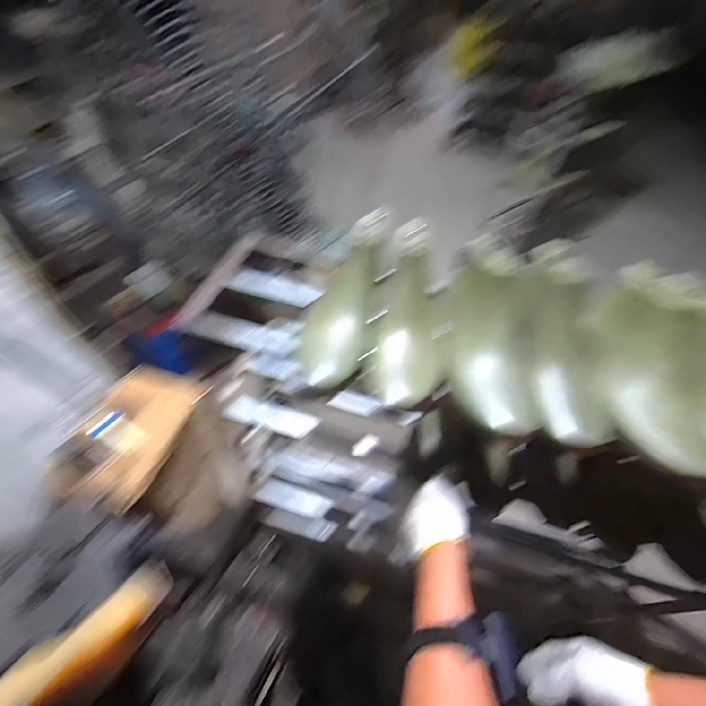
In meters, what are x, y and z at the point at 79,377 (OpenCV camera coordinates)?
(-0.773, 0.070, 1.028)

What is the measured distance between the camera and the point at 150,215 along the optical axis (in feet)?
4.596

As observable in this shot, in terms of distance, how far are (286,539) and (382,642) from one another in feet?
1.417

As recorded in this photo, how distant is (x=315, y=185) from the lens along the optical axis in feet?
7.872

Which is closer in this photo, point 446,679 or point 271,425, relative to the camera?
point 446,679

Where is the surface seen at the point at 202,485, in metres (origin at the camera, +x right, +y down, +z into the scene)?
(-0.512, 0.452, 1.240)

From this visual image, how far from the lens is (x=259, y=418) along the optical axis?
0.646 m

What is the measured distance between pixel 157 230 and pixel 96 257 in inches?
14.78

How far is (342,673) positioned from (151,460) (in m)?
0.838

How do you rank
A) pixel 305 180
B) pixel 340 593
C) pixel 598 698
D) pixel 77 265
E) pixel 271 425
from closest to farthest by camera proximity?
pixel 598 698 < pixel 271 425 < pixel 340 593 < pixel 77 265 < pixel 305 180

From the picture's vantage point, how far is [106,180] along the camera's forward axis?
155.7 centimetres

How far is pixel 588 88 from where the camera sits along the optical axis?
1.439m

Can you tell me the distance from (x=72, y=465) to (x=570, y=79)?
2291 mm

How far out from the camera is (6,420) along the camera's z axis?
80.9 centimetres

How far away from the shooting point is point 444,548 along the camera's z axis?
0.445 m

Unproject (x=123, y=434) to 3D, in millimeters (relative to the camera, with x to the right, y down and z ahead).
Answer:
(-658, 232, 1040)

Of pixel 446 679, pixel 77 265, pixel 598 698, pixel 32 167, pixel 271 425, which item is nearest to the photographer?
pixel 446 679

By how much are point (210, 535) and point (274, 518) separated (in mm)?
232

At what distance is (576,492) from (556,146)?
182.8 centimetres

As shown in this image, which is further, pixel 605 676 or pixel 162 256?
pixel 162 256

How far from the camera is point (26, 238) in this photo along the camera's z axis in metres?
1.355

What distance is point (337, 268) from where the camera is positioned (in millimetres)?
602

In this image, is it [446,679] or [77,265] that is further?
[77,265]
